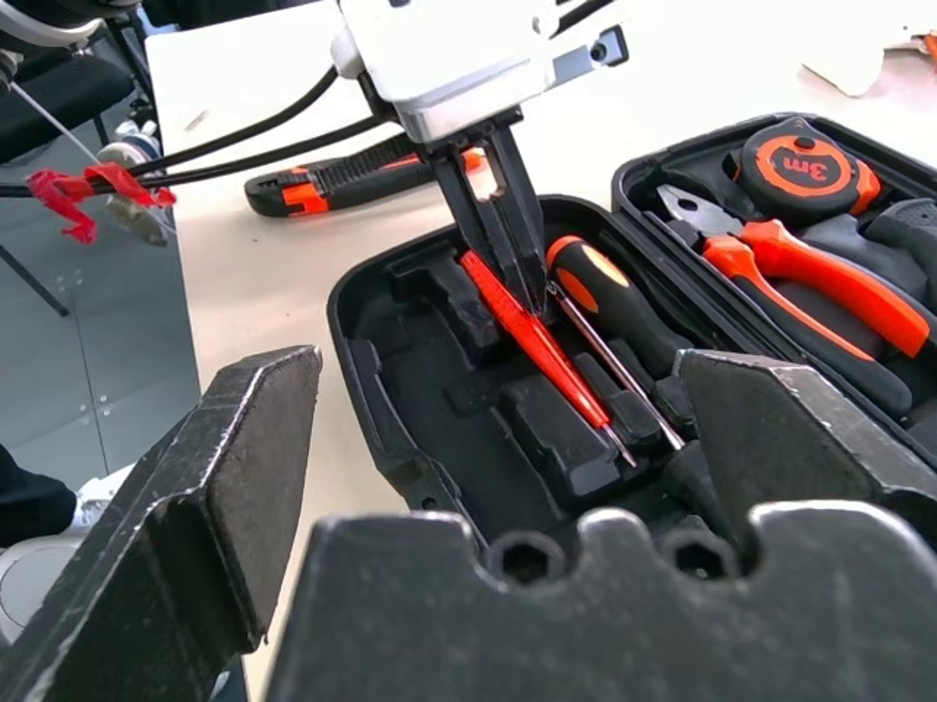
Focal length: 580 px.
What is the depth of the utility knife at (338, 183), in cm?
30.8
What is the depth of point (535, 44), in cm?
14.9
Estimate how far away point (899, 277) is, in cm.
21.8
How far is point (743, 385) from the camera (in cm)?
8.0
